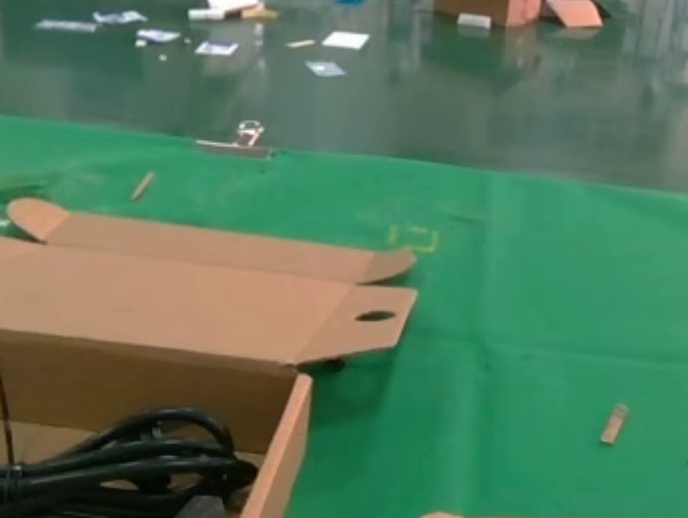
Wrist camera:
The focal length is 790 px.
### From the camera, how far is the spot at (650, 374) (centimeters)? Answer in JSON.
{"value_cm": 47.8}

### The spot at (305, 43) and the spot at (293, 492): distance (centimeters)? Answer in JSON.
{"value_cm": 345.6}

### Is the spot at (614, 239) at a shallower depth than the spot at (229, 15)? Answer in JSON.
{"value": true}

